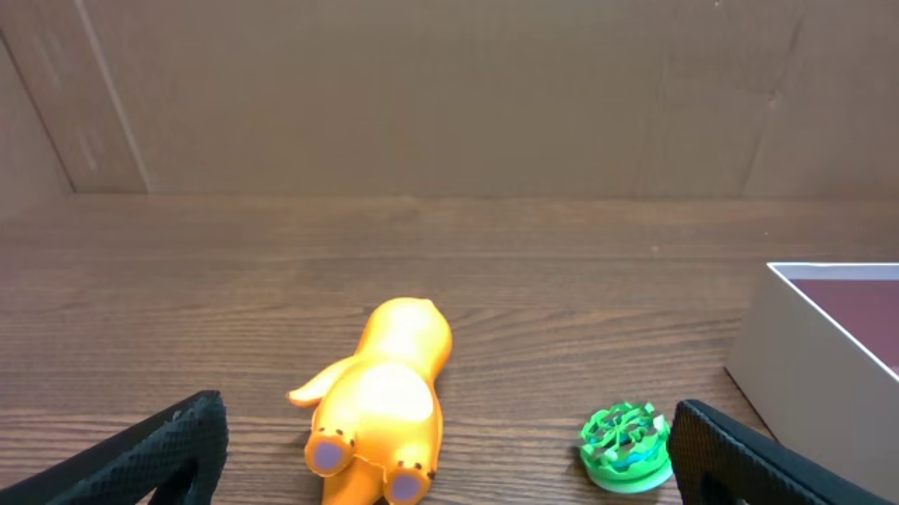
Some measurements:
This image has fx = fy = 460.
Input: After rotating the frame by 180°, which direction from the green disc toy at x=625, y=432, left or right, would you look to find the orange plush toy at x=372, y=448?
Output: right
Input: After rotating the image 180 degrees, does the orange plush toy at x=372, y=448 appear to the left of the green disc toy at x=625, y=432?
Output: no
